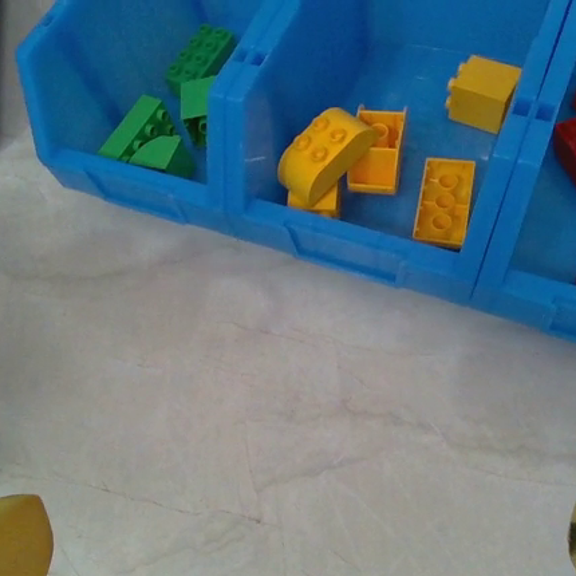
If something is placed just right of the green brick @ 209,50 in the picture, is it on the side of the green brick @ 209,50 that faces the orange lego @ 335,141?
Answer: yes
If this photo were rotated 180 degrees, would the blue bin @ 549,228 end up left of centre?
Answer: yes
After swapping the yellow brick @ 484,86 with the green brick @ 209,50, is the green brick @ 209,50 on the left or right side of the yellow brick @ 484,86, as seen by the camera?
Answer: right
To move the view from the orange lego @ 335,141 over to the yellow brick @ 484,86, should the frame pan left or right?
Answer: right
